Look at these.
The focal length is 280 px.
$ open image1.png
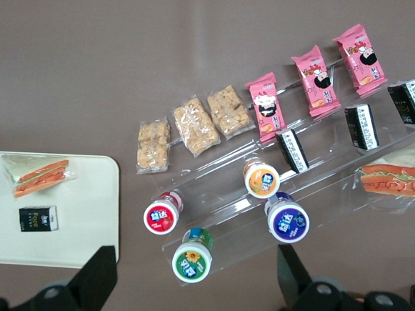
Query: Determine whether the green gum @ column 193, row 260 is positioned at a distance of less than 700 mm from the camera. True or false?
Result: True
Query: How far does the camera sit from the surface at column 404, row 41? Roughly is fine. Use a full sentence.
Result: The surface at column 404, row 41 appears at a camera distance of 547 mm.
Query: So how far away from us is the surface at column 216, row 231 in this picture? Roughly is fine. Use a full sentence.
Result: In camera coordinates, the surface at column 216, row 231 has a depth of 624 mm.
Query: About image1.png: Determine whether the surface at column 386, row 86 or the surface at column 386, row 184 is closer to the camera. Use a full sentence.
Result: Of the surface at column 386, row 86 and the surface at column 386, row 184, the lower depth value goes to the surface at column 386, row 184.
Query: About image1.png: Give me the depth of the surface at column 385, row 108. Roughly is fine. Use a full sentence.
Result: The distance between the camera and the surface at column 385, row 108 comes out to 560 mm.
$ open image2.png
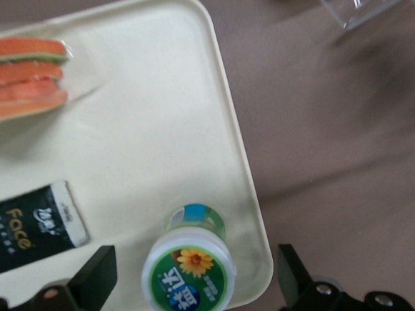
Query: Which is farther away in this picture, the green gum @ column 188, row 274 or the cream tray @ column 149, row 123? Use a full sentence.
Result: In this photo, of the green gum @ column 188, row 274 and the cream tray @ column 149, row 123, the more distant one is the cream tray.
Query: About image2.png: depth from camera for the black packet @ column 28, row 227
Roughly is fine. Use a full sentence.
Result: Seen from the camera, the black packet @ column 28, row 227 lies at a depth of 213 mm.
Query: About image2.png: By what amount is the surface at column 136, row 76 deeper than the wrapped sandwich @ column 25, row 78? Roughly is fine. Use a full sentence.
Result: The range offset of the surface at column 136, row 76 beyond the wrapped sandwich @ column 25, row 78 is 36 mm.
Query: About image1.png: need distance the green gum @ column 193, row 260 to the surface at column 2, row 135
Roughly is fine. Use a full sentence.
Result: Between the green gum @ column 193, row 260 and the surface at column 2, row 135, the distance is 555 mm.
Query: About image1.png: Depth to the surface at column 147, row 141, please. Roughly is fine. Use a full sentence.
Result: The surface at column 147, row 141 is at a depth of 579 mm.
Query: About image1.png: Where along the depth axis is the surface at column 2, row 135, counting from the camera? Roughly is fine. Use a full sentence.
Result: The distance between the camera and the surface at column 2, row 135 comes out to 645 mm.
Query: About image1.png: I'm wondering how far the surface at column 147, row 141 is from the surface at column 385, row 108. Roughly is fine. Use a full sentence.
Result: Between the surface at column 385, row 108 and the surface at column 147, row 141, the distance is 503 mm.
